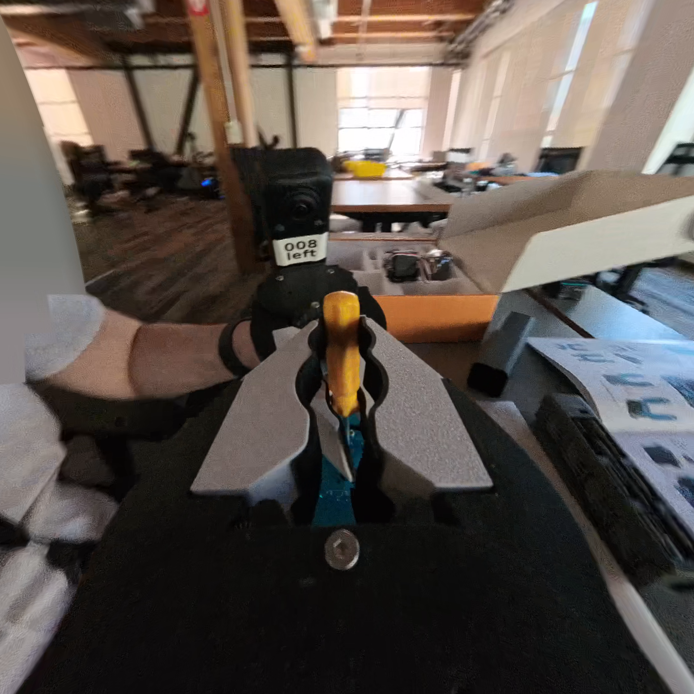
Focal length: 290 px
<question>Distance of the point at <290, 394> from the lens?</question>
<answer>Along the camera's viewing axis, the point at <290, 394> is 89 mm out.</answer>
<question>The point at <3, 616> or the point at <549, 178>: which one is farther away from the camera?</question>
<answer>Given the point at <3, 616> and the point at <549, 178>, the farther one from the lens is the point at <549, 178>.</answer>
<question>Relative to the camera, is the point at <145, 448> farther off than the point at <193, 298>?</question>
<answer>No</answer>
<question>What's the z-distance of the point at <50, 399> from the camera?</question>
<answer>The camera is separated from the point at <50, 399> by 439 mm.</answer>
<question>Tell me if the point at <626, 541> is beyond 150 mm from the camera.</question>
<answer>Yes</answer>
